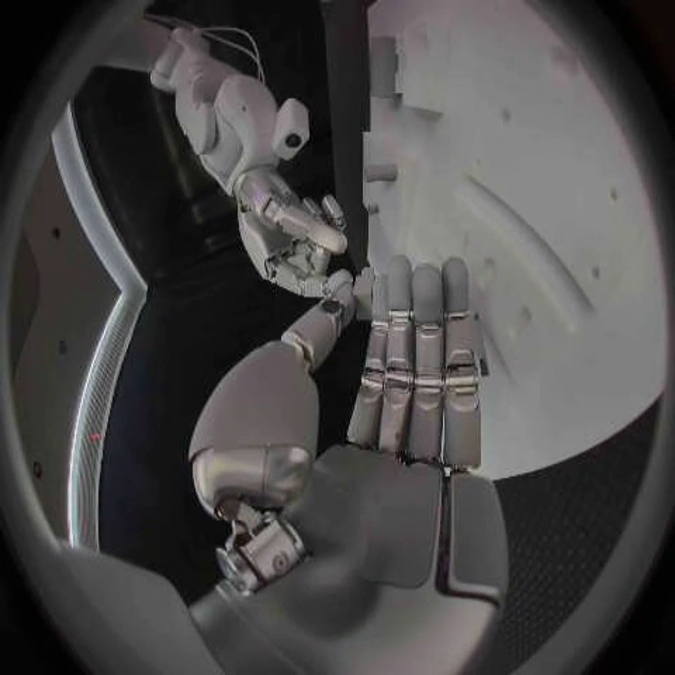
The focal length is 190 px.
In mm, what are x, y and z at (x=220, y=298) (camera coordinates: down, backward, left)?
(-201, -1061, 765)

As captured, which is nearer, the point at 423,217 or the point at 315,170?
the point at 423,217

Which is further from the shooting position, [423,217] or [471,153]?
[423,217]

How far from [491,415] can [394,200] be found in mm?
233

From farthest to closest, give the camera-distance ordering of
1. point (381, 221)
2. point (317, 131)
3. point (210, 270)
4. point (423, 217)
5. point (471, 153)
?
point (210, 270), point (317, 131), point (381, 221), point (423, 217), point (471, 153)

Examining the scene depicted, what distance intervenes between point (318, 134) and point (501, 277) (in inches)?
48.45

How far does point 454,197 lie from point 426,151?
0.058 m

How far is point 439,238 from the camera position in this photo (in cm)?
16.6

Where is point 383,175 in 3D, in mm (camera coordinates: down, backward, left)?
(-147, -182, -48)

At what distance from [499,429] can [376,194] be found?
0.297 meters

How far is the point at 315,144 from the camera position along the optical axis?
2.989ft

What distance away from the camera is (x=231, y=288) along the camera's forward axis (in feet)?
3.552

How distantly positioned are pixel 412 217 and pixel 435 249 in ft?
0.163

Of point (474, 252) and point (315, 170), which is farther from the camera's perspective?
point (315, 170)

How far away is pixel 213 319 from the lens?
3.232 ft

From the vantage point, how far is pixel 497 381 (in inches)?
4.95

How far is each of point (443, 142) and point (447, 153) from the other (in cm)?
1.0

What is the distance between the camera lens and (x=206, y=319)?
985mm

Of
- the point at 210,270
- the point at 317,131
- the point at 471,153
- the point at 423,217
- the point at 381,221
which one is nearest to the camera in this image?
the point at 471,153

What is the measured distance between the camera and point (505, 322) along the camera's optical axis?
10.6 centimetres

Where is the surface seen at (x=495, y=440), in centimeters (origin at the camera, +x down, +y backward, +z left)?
(7.7, -13.2, -14.4)

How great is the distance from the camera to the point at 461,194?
0.120 m

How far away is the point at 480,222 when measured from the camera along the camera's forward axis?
10.8 cm
